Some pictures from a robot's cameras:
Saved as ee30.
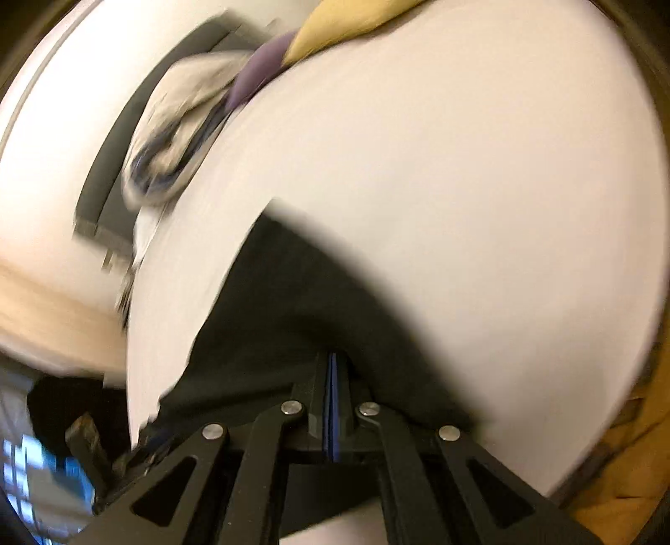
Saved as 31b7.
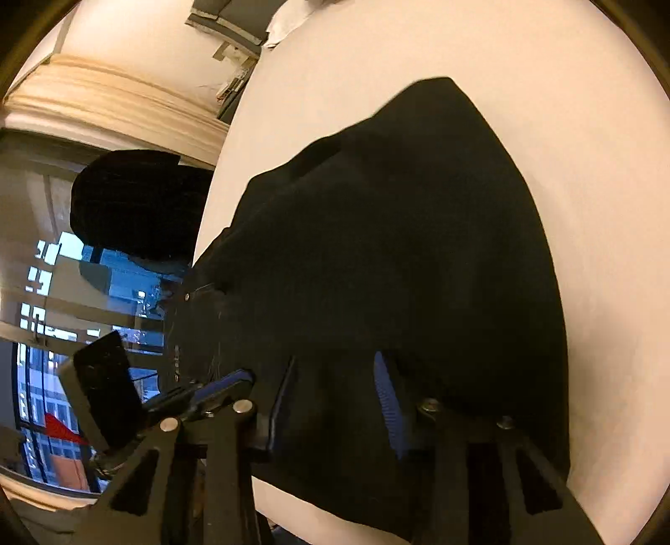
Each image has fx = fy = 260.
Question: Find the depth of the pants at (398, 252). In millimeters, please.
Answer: Roughly 137 millimeters

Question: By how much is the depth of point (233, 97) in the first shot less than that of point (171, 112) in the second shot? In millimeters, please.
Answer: 477 millimeters

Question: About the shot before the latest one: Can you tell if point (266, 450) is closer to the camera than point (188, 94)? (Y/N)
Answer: Y

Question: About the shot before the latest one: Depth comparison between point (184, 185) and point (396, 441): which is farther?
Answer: Point (184, 185)

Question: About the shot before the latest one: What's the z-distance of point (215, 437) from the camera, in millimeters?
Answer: Roughly 62 millimeters

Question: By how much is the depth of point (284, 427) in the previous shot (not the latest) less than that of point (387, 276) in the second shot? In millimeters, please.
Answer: 70 millimeters

